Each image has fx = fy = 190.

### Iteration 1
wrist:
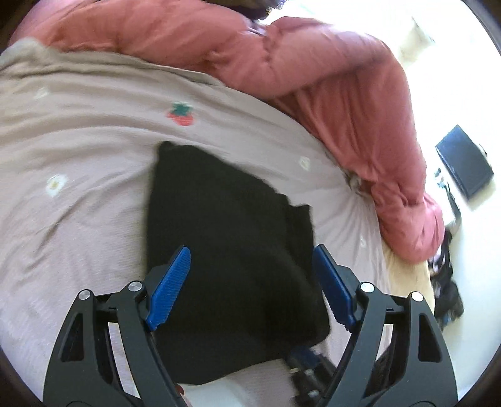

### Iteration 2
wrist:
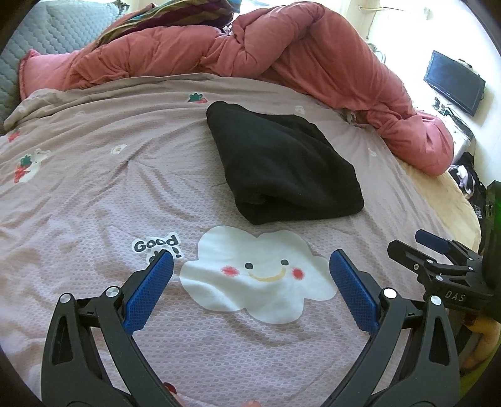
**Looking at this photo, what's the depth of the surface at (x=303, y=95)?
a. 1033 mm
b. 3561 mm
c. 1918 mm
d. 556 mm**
d

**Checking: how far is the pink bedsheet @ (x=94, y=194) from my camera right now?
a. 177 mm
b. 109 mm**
a

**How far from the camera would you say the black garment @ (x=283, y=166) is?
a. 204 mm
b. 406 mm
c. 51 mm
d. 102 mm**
a

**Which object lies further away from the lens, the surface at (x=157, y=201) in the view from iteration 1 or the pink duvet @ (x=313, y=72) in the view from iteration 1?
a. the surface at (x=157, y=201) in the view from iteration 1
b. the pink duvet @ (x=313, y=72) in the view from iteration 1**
b

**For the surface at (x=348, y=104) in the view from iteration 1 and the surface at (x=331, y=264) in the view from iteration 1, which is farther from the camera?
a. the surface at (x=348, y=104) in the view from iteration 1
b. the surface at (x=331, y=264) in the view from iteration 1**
a

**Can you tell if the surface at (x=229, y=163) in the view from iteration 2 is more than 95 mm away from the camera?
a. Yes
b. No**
a

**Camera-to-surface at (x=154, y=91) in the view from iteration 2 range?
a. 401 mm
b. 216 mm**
a

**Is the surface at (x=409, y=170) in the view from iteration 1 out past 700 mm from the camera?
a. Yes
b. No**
b

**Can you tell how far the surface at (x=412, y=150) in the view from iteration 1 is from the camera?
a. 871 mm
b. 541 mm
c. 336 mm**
c

